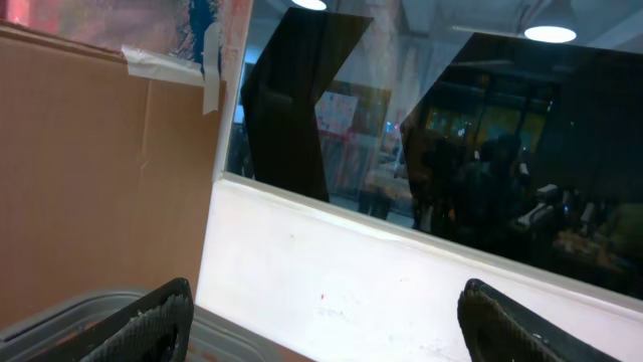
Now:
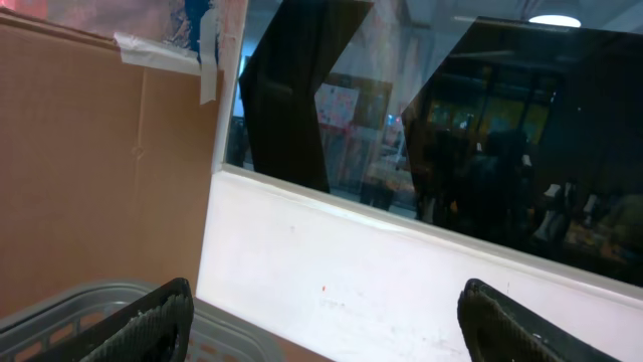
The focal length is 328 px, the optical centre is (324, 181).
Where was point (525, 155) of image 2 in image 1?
[523, 163]
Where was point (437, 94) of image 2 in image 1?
[435, 101]
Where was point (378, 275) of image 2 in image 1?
[377, 282]
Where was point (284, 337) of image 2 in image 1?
[284, 344]
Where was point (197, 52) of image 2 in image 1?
[200, 64]
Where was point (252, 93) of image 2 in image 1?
[254, 102]
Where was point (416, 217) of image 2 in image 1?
[413, 226]
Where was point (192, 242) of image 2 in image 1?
[193, 249]
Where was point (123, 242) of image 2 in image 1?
[125, 250]
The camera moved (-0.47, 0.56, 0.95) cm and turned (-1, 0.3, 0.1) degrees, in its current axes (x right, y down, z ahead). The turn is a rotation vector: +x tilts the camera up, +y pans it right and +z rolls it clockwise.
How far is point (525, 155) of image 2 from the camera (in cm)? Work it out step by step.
In image 1: (523, 163)
Lens distortion: small
Without the rotation = (523, 163) rotated by (1, -0.3, -0.1) degrees = (521, 157)
Parallax in x = 521 - 525 = -4 px, too small to triangulate
Estimated depth ≈ 63.5 cm
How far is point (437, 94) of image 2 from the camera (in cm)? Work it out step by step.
In image 1: (435, 101)
Lens distortion: small
Without the rotation = (435, 101) rotated by (1, -0.3, -0.1) degrees = (433, 95)
Parallax in x = 433 - 437 = -4 px, too small to triangulate
Estimated depth ≈ 67.6 cm
